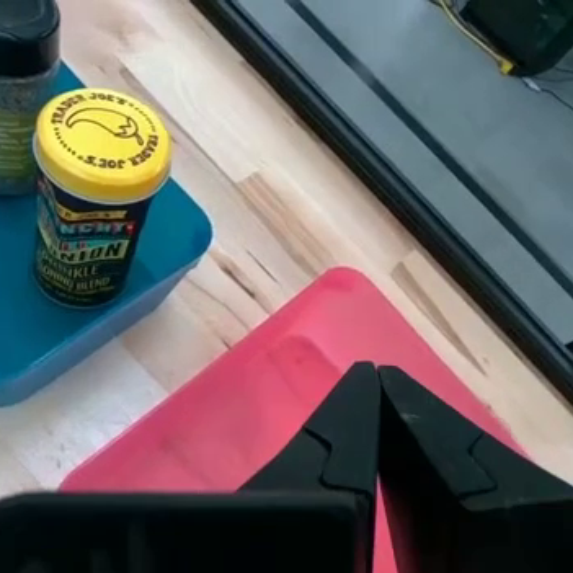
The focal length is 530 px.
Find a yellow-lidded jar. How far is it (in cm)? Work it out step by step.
Pixel: (102, 136)
Edge pixels: (39, 197), (152, 197)
Apparent size = 152 - 39 = 113 px
True size: about 4.5 cm
Depth = focal length * true size / apparent size = 530 * 4.5 / 113 = 21.1 cm
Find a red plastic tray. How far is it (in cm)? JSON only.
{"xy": [195, 448], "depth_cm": 27.5}
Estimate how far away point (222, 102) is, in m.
0.392
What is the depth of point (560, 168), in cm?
231.5
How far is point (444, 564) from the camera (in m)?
0.063
